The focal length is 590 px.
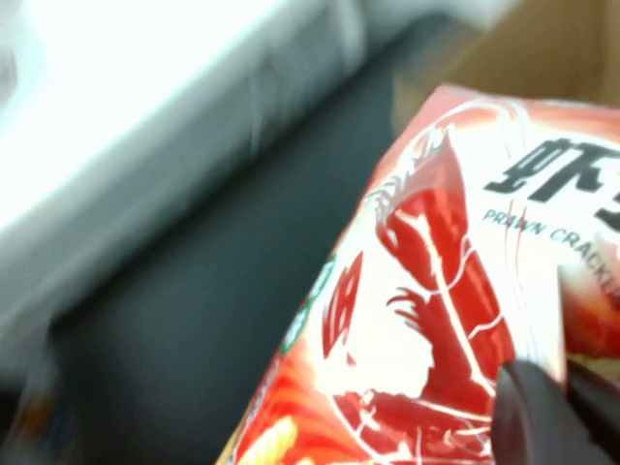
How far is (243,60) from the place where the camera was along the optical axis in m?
0.638

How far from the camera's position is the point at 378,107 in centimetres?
60.2

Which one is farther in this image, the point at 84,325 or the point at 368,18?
the point at 368,18

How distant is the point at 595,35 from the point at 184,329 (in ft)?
1.399

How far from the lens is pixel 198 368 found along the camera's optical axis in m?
0.512

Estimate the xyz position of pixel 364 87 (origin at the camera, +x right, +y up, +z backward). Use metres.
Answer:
(0.061, 0.168, -0.622)

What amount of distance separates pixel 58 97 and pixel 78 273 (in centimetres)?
17.5

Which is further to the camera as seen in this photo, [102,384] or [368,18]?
[368,18]

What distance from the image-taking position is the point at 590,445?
0.279 ft

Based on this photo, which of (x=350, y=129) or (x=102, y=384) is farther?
(x=350, y=129)

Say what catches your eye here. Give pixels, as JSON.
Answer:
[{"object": "bag", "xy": [426, 291]}]

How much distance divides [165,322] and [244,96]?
26.0 cm

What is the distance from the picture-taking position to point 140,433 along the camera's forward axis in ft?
1.620

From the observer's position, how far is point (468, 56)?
46.9 centimetres

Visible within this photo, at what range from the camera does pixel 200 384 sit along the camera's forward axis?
0.503 m

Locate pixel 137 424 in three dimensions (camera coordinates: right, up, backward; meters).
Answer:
(-0.143, -0.150, -0.499)

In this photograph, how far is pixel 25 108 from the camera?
0.575 meters
